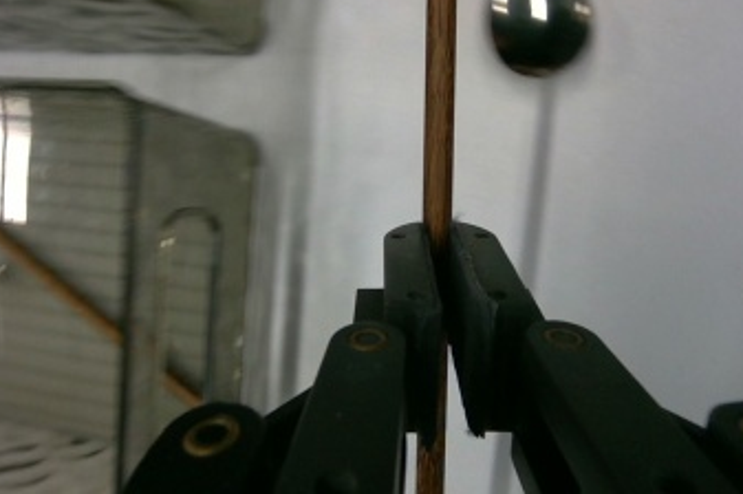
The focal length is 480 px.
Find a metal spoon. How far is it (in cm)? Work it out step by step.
Position in the image: (541, 9)
Endpoints: (490, 20), (589, 20)
Size in the image = 589 - 490 = 99 px
Actual size ≈ 3.6 cm
Distance from the camera = focal length · actual size / size in the image = 480 · 3.6 / 99 = 17.5 cm
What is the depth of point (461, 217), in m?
0.190
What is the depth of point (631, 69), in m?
0.174
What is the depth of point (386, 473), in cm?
4.7
